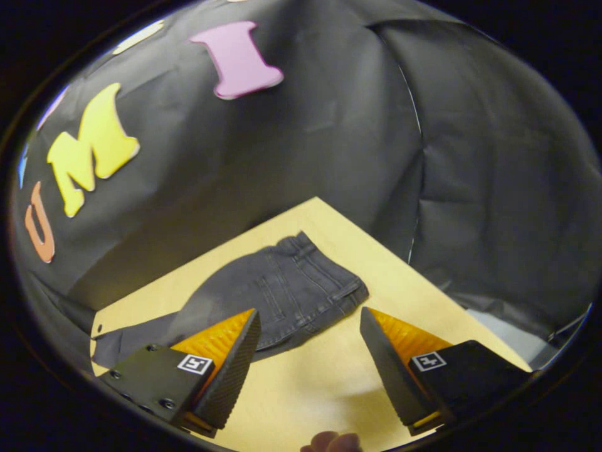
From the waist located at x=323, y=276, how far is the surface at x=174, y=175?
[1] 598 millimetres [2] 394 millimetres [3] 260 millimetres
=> 2
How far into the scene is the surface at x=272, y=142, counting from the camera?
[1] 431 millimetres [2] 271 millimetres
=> 1
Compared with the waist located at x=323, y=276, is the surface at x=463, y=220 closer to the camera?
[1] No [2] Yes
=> 1
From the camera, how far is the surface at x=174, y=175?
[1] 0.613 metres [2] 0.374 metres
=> 2
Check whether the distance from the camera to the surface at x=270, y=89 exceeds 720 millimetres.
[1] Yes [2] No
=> 2
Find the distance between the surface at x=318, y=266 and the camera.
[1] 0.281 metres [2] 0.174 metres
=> 1
